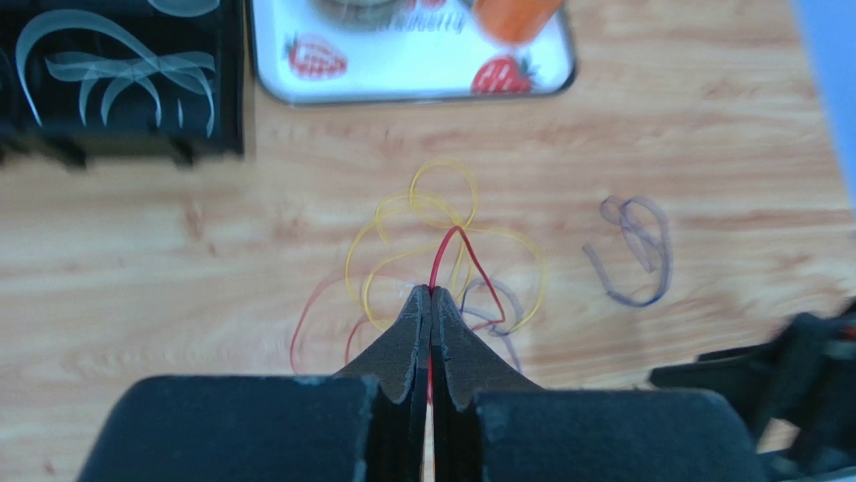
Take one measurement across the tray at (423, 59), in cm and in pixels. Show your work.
Real size ~ 35.4 cm
Edges: (255, 52), (572, 52)
Size in pixels = 572 - 255 = 317 px
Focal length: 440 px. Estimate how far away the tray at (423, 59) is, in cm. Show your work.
Distance from the camera = focal length * real size / size in pixels = 440 * 35.4 / 317 = 49.1 cm
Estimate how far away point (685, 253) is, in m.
0.490
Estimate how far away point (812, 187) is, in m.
0.545
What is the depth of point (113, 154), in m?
0.382
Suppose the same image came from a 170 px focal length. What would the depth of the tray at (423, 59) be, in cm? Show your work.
Distance from the camera = focal length * real size / size in pixels = 170 * 35.4 / 317 = 19.0 cm
